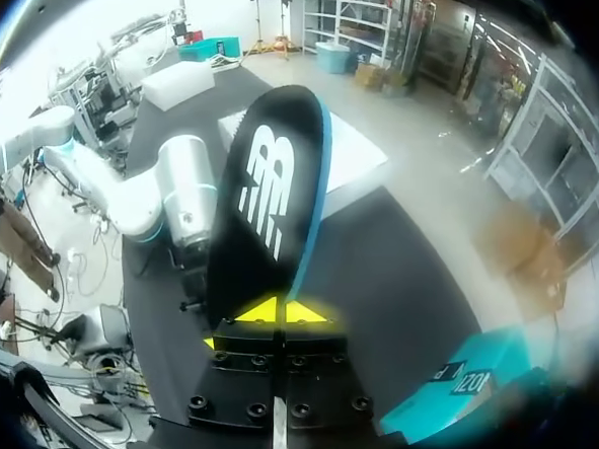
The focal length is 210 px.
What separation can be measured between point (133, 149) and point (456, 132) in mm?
3473

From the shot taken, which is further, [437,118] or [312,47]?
[312,47]

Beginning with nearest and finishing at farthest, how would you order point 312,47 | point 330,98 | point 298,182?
1. point 298,182
2. point 330,98
3. point 312,47

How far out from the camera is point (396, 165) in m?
1.76

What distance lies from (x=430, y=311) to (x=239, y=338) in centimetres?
44.4

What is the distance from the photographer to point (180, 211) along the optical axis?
29.7 cm

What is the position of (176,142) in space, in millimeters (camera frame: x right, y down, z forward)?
(-211, -143, 309)

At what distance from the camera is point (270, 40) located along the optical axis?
3279 mm

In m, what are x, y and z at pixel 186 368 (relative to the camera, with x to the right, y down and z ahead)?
(-0.204, 0.273, 0.293)

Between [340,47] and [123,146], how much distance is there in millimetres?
3447

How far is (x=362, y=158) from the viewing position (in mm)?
450

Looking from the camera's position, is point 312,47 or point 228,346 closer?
point 228,346

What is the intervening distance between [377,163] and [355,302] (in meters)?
0.30

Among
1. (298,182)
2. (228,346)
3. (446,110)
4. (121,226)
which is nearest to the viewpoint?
(228,346)

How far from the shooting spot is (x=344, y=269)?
1.370 ft

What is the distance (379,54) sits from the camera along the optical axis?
2299 mm

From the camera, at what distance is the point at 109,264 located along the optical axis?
3.638 ft

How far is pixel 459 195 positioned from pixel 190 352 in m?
2.23

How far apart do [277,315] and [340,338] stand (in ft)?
0.12

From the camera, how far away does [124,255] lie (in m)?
0.40

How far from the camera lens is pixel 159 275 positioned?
0.39 metres

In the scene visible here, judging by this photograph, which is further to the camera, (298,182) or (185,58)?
(185,58)

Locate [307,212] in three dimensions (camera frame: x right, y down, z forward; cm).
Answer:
(0.4, -0.6, 10.2)
